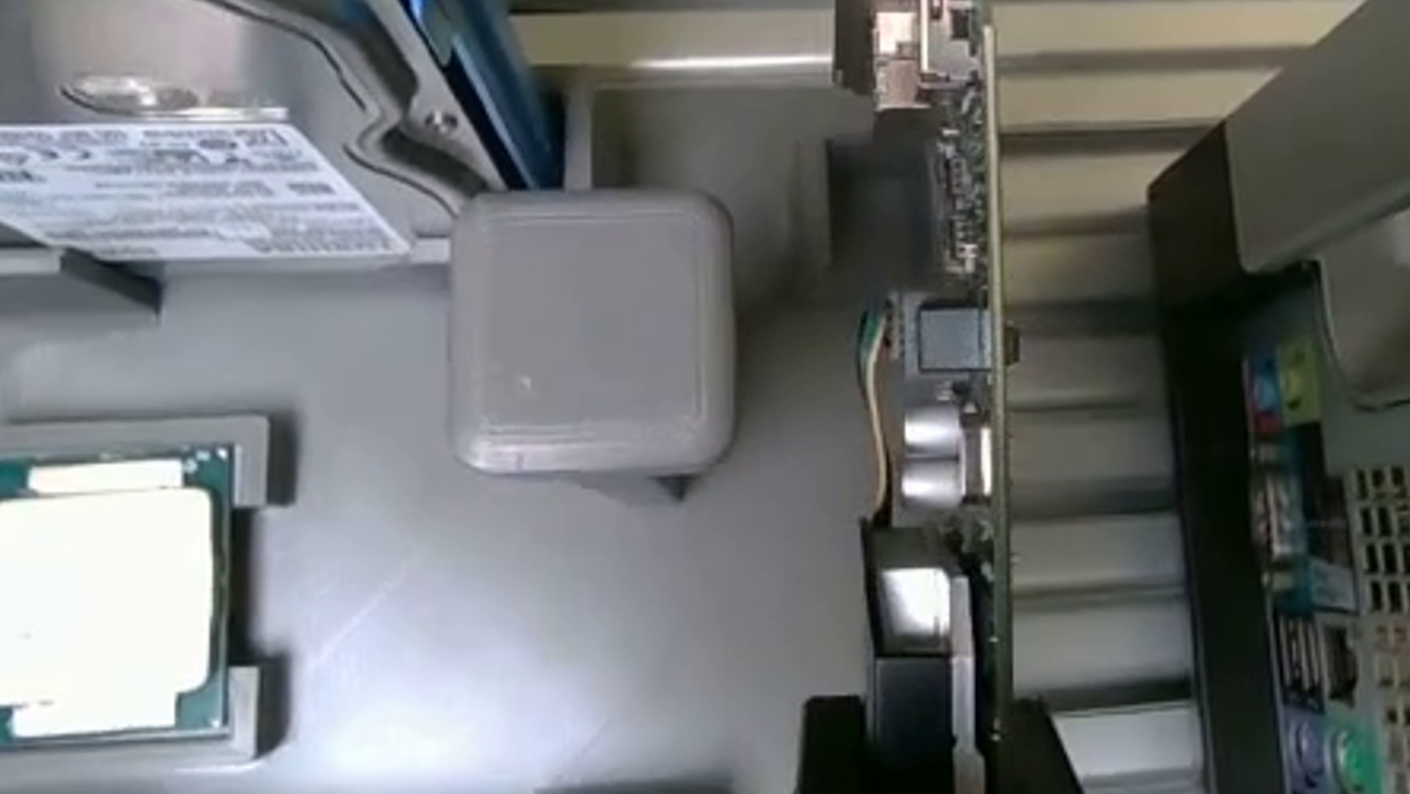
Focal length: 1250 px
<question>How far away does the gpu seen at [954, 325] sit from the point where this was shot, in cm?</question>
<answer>About 13.8 centimetres.</answer>
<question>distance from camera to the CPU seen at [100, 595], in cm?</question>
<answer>The CPU seen at [100, 595] sits about 22.9 centimetres away.</answer>
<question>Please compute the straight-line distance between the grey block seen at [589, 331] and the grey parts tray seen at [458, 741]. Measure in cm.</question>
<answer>Around 15.6 centimetres.</answer>
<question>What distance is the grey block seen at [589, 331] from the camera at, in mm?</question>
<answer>It's about 123 millimetres away.</answer>
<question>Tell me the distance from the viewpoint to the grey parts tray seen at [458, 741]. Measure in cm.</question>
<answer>24.4 centimetres or so.</answer>
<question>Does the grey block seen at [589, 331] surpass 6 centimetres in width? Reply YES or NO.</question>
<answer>NO</answer>
